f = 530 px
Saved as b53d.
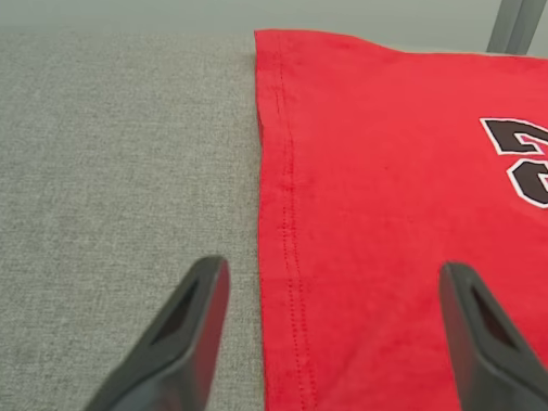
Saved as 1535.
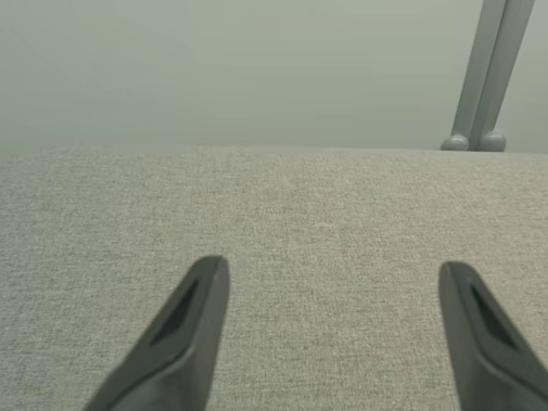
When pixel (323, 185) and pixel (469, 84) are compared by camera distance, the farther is pixel (469, 84).
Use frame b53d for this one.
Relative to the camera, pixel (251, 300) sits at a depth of 8.7 inches.
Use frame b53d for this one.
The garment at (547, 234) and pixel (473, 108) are 4.8 inches apart.
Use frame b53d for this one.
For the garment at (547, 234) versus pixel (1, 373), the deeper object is the garment at (547, 234).
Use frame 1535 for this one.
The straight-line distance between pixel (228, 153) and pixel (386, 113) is 14.2 inches.
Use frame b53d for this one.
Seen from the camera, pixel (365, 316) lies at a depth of 8.4 inches.
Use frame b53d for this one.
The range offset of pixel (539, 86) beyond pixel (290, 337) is 7.1 inches.
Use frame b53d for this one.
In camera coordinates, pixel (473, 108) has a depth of 13.7 inches.
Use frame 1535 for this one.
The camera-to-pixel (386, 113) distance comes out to 27.3 inches.
